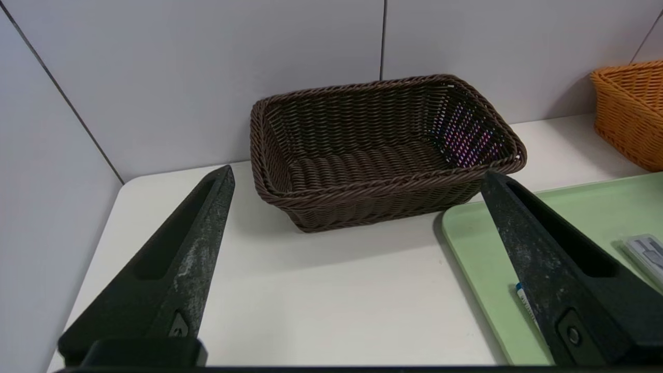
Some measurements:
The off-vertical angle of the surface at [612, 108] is 22 degrees.
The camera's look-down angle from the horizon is 44 degrees.
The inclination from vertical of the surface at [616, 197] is 89 degrees.
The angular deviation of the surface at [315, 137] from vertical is 8 degrees.
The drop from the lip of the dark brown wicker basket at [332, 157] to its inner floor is 9.5 cm.
